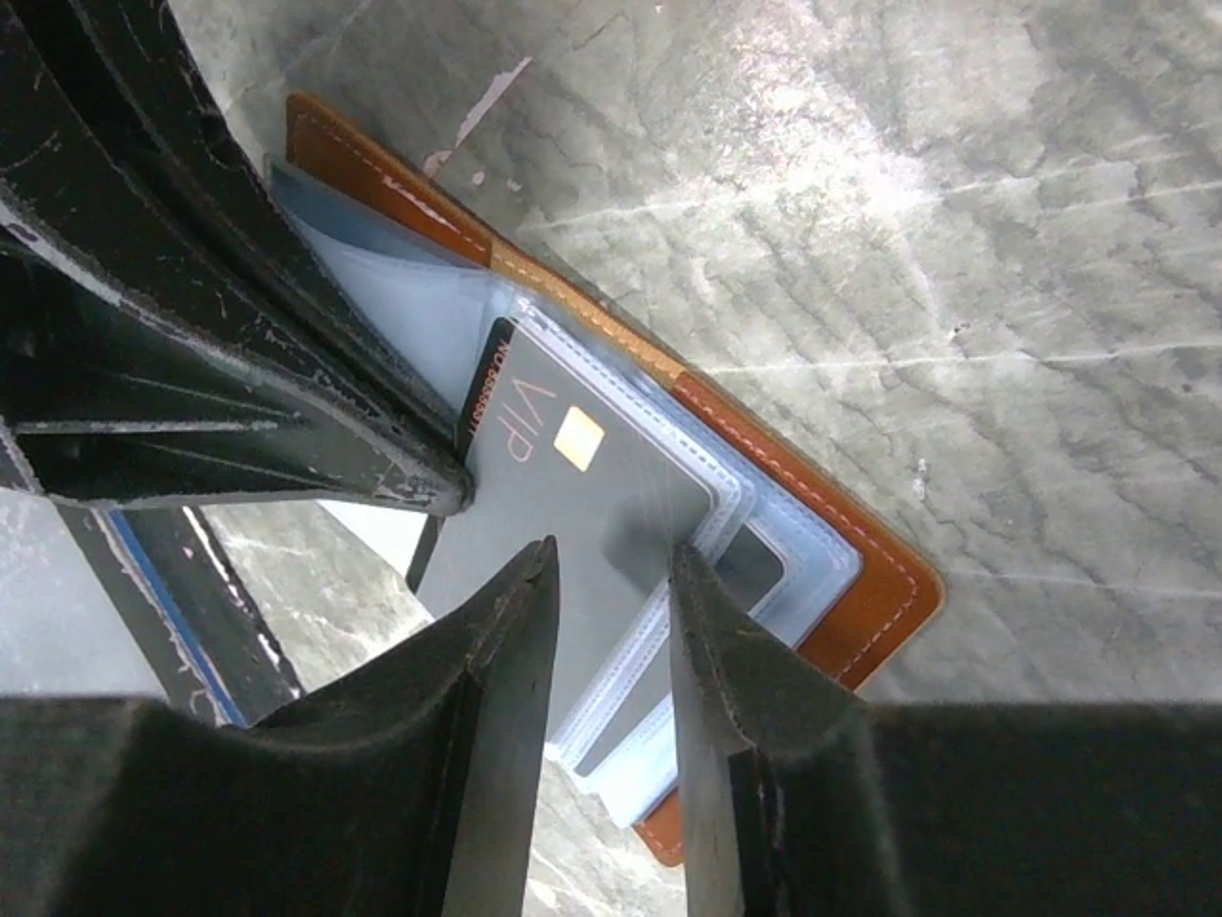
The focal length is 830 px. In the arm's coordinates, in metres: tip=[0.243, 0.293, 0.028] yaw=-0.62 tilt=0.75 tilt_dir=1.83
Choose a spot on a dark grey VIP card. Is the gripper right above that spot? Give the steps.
Dark grey VIP card: at (577, 482)
Spot straight below the gripper: (648, 531)
Gap right in the image: about -0.016 m
Gap up in the image: about 0.006 m
Image right, in the arm's axes = (cos(yaw), sin(yaw)) = (cos(-0.62), sin(-0.62)) = (0.814, -0.581)
Image up, in the arm's axes = (-sin(yaw), cos(yaw)) = (0.581, 0.814)
Move = gap right * image right + gap up * image up = -0.016 * (0.814, -0.581) + 0.006 * (0.581, 0.814) = (-0.010, 0.014) m
New position = tip + move = (0.243, 0.293) + (-0.010, 0.014) = (0.233, 0.307) m
Length of the move = sqrt((-0.010)^2 + 0.014^2) = 0.017 m
Lined up (within 0.02 m)? 0.017 < 0.02, so yes
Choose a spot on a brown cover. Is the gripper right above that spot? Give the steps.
Brown cover: at (886, 602)
Spot straight below the gripper: (648, 531)
Gap right in the image: about 0.046 m
Gap up in the image: about -0.002 m
Image right, in the arm's axes = (cos(yaw), sin(yaw)) = (cos(-0.62), sin(-0.62)) = (0.814, -0.581)
Image up, in the arm's axes = (-sin(yaw), cos(yaw)) = (0.581, 0.814)
Move = gap right * image right + gap up * image up = 0.046 * (0.814, -0.581) + (-0.002) * (0.581, 0.814) = (0.036, -0.028) m
New position = tip + move = (0.243, 0.293) + (0.036, -0.028) = (0.279, 0.265) m
Length of the move = sqrt(0.036^2 + (-0.028)^2) = 0.046 m
Lined up (within 0.02 m)? 0.046 >= 0.02, so no
